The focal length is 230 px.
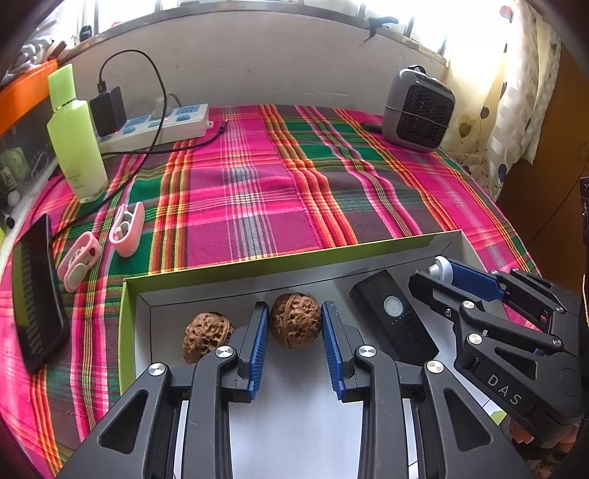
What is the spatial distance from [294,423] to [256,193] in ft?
0.58

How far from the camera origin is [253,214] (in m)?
0.18

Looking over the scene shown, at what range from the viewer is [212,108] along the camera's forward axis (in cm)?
31.6

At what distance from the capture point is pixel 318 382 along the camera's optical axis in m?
0.11

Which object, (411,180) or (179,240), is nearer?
(179,240)

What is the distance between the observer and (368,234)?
0.18 meters

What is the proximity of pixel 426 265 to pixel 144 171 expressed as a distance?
0.29 meters

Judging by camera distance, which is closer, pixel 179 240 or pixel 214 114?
pixel 179 240

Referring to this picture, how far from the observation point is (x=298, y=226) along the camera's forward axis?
6.93 inches

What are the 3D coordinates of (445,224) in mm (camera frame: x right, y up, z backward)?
(165, 28, -207)

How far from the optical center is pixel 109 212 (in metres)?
0.16

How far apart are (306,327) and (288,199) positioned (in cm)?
12.1

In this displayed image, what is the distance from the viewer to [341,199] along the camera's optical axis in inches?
8.05

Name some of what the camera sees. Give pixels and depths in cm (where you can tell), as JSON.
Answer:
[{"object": "power strip", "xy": [154, 123], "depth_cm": 22.6}, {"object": "green bottle", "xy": [76, 136]}, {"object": "dark phone", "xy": [37, 291]}, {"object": "grey heater", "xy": [418, 111], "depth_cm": 25.4}]

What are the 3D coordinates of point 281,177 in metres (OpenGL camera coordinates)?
(-0.012, 0.068, -0.202)

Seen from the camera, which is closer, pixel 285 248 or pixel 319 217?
pixel 285 248

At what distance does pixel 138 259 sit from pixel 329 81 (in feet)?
1.63

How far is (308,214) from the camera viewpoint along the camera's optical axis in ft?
0.61
